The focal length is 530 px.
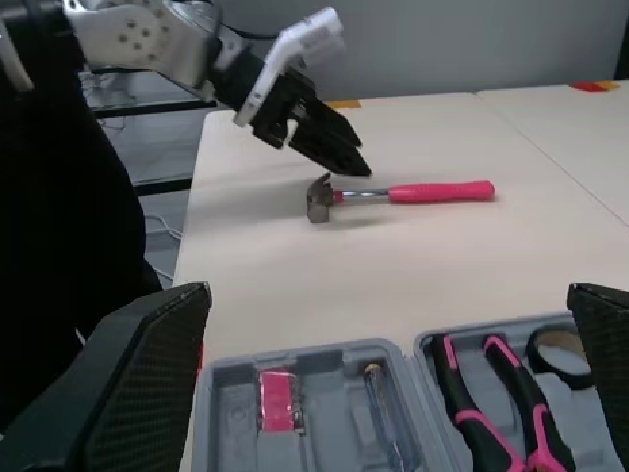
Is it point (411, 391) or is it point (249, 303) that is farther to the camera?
point (249, 303)

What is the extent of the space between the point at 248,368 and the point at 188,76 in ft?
0.775

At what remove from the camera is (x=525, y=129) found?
0.650 meters

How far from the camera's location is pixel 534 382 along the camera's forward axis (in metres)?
0.284

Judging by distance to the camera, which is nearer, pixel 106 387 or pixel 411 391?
pixel 106 387

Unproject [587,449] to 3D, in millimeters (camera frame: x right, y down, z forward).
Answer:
(136, 106, 250)

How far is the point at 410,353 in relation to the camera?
12.97 inches

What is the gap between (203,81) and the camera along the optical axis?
0.426 meters

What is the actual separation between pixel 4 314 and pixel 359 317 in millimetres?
506

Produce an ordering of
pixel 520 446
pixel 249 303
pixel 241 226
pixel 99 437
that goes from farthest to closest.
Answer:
pixel 241 226
pixel 249 303
pixel 520 446
pixel 99 437

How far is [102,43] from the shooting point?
38.0cm

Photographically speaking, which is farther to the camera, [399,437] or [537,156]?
[537,156]

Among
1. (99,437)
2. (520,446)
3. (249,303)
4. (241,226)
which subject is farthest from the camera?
(241,226)

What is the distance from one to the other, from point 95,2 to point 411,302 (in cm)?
29.8

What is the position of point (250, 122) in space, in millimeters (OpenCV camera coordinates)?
(-51, -91, 433)

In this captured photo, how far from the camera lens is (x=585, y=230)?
17.42 inches

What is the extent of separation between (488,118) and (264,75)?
38.2 cm

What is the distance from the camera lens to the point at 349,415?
0.282 metres

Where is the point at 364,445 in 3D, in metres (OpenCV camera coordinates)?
(0.025, 0.107, 0.265)

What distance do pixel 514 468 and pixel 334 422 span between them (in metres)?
0.093

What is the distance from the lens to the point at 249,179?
55.9 cm

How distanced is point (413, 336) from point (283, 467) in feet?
0.427

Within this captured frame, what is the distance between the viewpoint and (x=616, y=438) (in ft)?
0.269
